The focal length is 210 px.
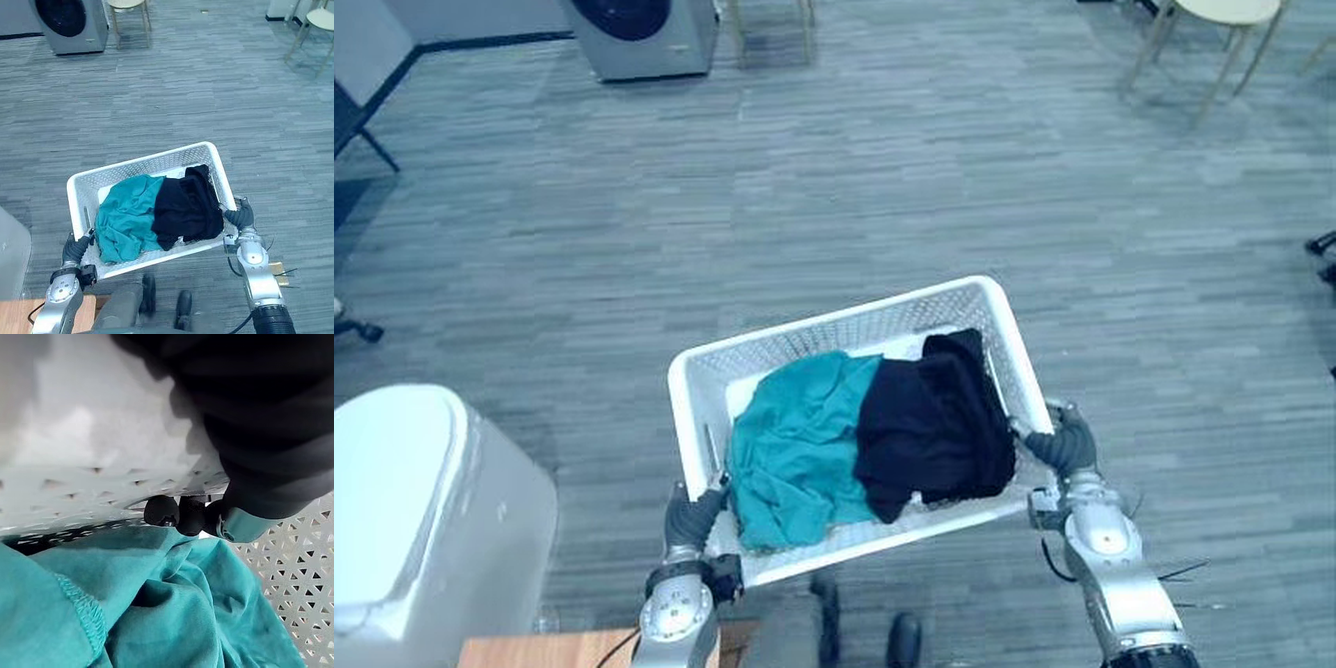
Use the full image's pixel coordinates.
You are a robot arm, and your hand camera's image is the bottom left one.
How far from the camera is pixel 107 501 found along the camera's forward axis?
8.4 cm

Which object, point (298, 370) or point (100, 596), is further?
point (100, 596)

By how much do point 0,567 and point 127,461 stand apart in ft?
0.22

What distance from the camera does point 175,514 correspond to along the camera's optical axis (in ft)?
0.30

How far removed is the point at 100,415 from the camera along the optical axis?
1.77 inches

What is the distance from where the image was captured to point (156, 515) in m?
0.09

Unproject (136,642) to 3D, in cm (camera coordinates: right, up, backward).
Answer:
(-1.4, -6.4, -9.3)

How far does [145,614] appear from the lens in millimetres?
97

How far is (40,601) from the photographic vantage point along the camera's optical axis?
7.6 centimetres

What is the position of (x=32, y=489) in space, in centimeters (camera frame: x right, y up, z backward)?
(-3.3, 0.3, -5.3)

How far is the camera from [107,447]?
5.1cm

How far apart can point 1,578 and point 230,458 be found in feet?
0.30

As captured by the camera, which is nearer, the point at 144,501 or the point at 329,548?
the point at 144,501

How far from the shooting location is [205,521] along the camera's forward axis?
11.0 cm

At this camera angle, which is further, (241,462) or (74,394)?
(241,462)

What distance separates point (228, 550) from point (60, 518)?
0.11 metres
